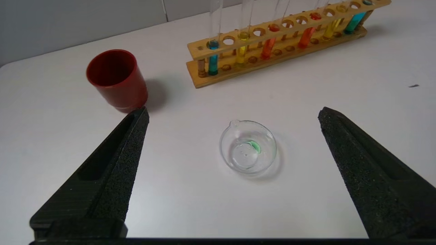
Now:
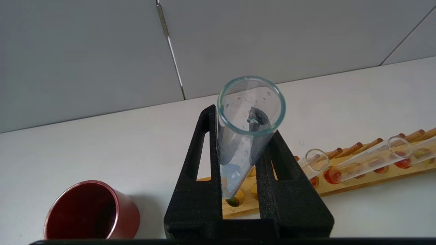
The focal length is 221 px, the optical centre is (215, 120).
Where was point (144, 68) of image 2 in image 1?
out of view
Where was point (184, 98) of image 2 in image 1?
[167, 20]
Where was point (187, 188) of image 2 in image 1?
on the gripper
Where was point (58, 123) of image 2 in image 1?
[68, 49]
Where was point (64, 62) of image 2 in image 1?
out of view
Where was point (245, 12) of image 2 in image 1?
out of view
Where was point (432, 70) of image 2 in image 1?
out of view
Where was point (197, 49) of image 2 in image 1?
out of view
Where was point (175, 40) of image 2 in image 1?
out of view
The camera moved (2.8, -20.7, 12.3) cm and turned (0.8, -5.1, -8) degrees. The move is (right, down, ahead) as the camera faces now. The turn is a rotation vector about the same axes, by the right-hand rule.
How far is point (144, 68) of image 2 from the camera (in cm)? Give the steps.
Same point in image 1: out of view, so can't triangulate
Estimated depth ~ 33.1 cm
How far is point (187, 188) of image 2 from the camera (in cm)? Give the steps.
Same point in image 1: it moves with the camera, so can't triangulate
Estimated depth ~ 8.0 cm
